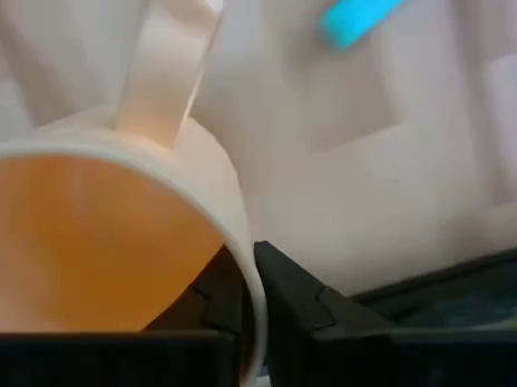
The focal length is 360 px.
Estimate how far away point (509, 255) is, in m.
0.18
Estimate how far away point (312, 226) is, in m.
0.20
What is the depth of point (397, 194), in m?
0.19
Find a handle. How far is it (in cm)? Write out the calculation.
Location: (176, 37)
Endpoints: (135, 53), (201, 75)
Size in the image = √((201 − 135)² + (75 − 53)²) = 70 px
True size ≈ 1.3 cm
Distance = focal length × true size ÷ size in the image = 360 × 1.3 ÷ 70 = 6.7 cm
